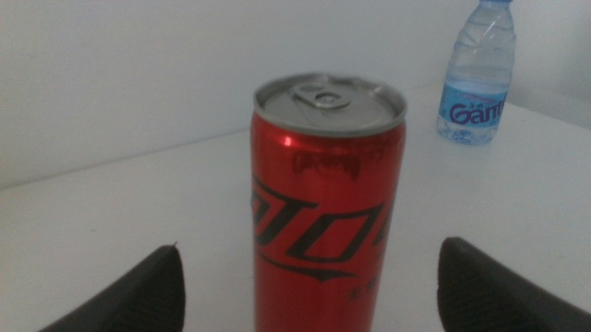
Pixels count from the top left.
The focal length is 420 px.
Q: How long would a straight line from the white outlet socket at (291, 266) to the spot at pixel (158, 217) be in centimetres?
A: White outlet socket not visible
